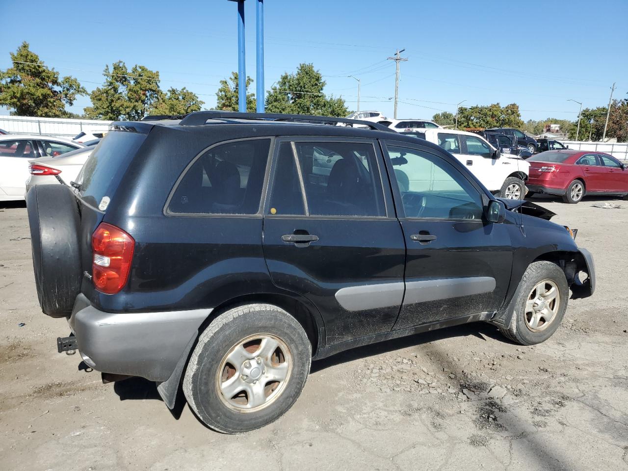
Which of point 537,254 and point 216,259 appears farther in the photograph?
point 537,254

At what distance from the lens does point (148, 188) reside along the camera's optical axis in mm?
2596

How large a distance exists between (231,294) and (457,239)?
1755mm

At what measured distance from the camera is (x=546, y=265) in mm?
4184

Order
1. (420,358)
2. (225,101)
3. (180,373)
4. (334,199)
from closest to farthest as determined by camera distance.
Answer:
1. (180,373)
2. (334,199)
3. (420,358)
4. (225,101)

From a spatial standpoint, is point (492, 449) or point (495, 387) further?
point (495, 387)

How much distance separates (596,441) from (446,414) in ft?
2.88

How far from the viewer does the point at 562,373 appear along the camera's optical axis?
12.6ft

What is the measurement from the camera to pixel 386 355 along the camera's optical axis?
4074mm

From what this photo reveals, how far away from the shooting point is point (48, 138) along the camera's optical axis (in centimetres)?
1129

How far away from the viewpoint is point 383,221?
330 centimetres

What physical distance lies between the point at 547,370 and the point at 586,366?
361 mm

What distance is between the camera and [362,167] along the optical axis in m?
3.37

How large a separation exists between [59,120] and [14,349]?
36669mm

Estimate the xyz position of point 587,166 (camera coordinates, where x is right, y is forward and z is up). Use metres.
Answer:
(7.87, 14.09, 2.00)

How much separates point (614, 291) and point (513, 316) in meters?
2.75

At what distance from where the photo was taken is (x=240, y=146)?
2910 millimetres

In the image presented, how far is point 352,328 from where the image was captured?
3271mm

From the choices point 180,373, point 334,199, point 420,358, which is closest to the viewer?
point 180,373

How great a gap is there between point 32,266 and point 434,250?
525 cm

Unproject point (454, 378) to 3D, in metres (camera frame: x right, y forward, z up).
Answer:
(1.07, 3.73, -1.09)

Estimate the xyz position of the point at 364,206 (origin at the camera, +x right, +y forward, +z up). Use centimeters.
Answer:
(34, 330, 20)

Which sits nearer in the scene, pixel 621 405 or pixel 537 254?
pixel 621 405
